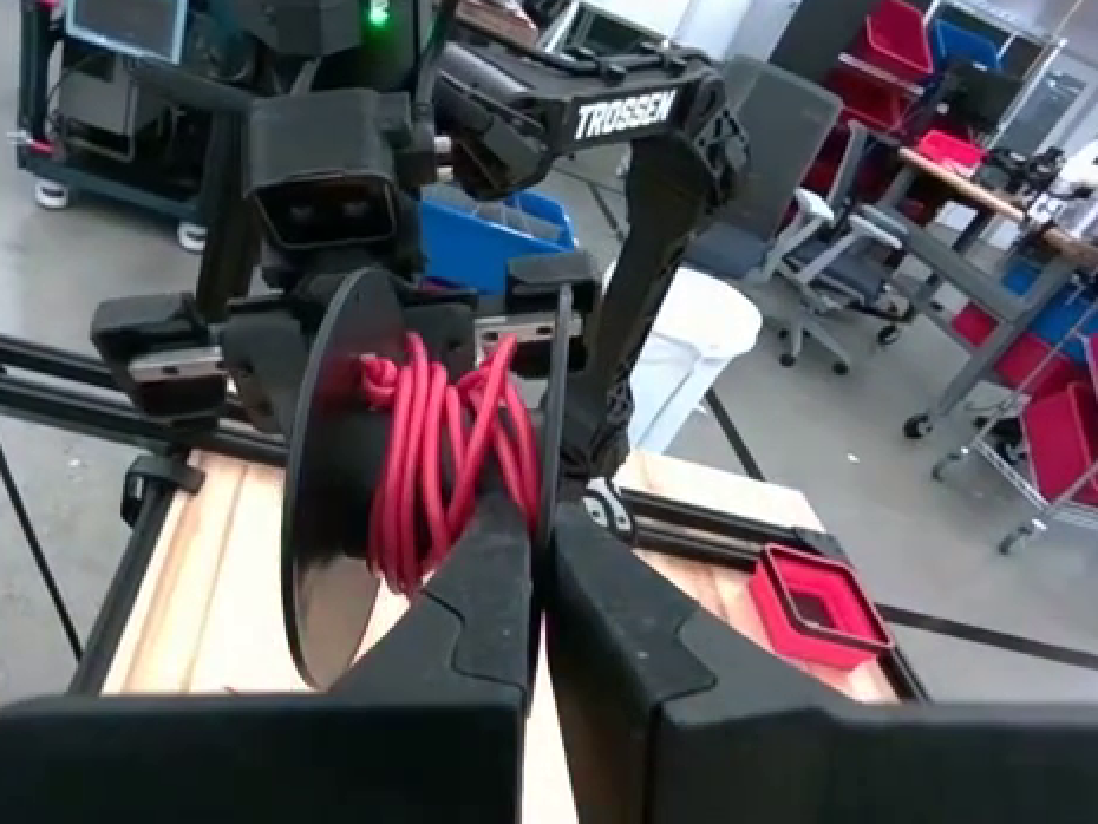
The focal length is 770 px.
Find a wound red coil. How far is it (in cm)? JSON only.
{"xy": [452, 430], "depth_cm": 11.9}
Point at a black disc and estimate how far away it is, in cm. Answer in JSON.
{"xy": [336, 445], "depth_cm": 12.2}
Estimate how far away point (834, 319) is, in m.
4.272
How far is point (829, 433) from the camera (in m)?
3.125
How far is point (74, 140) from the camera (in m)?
2.409
